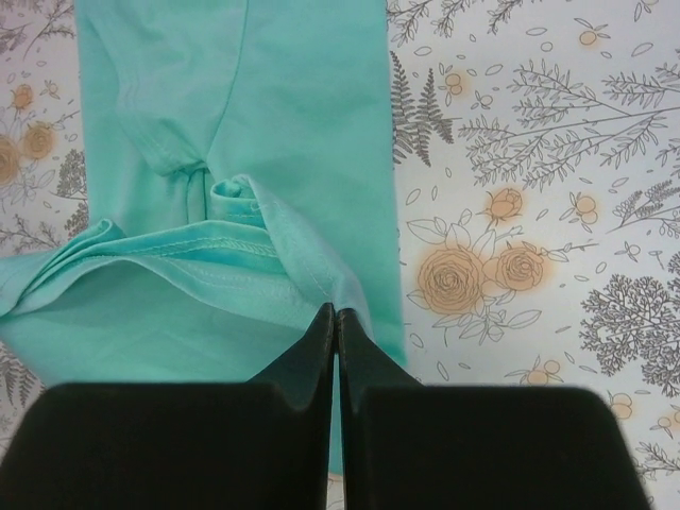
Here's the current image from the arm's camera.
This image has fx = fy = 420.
Of the spot at pixel (617, 242) and the spot at pixel (595, 417), which lies nearer to the camera?
=> the spot at pixel (595, 417)
Looking from the camera, how much further away is the spot at pixel (75, 137) than the spot at pixel (275, 293), in centimetres?
=> roughly 15.5 centimetres
Find the real distance, not the image one, between the spot at pixel (68, 210) and the spot at pixel (52, 318). I need it in centimetres.
=> roughly 13.9 centimetres
How far away does the spot at pixel (72, 200) sit from the point where this was shot, in centimetres?
=> roughly 32.0 centimetres
Between the spot at pixel (68, 210) and the spot at pixel (52, 318), what's closest to the camera?
=> the spot at pixel (52, 318)
